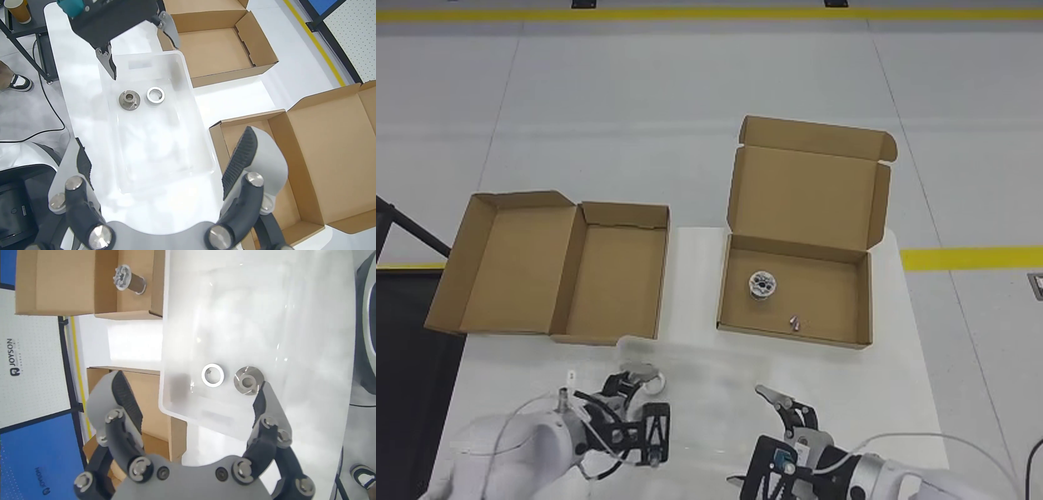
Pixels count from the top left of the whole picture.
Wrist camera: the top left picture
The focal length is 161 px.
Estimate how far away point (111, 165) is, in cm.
38.0
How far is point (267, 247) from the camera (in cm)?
6.7
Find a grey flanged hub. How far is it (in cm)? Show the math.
Position in the image: (128, 100)
Endpoints: (118, 100), (140, 100)
Apparent size = 140 - 118 = 22 px
Actual size ≈ 5.5 cm
Depth = focal length * actual size / apparent size = 161 * 5.5 / 22 = 40.2 cm
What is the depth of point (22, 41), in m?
1.05
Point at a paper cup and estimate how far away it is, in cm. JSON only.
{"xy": [17, 8], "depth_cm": 58.8}
